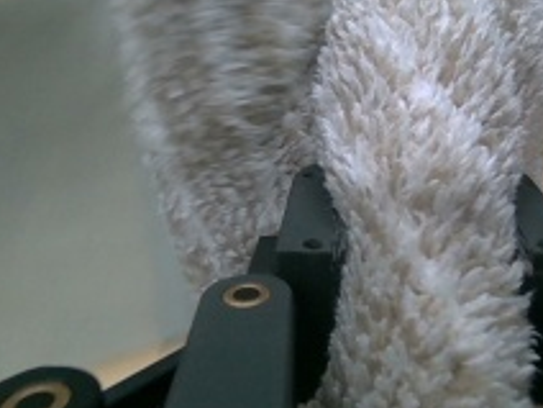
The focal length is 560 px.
Question: How far from the camera would you say the fluffy beige-white cloth at (423, 101) is?
Answer: Maybe 8.3 centimetres.

Question: How far from the camera would you say the spot at pixel (49, 209) is?
Answer: Maybe 28.9 centimetres.

Question: How far from the camera would you say the spot at pixel (162, 393) is?
Answer: Maybe 7.4 centimetres.

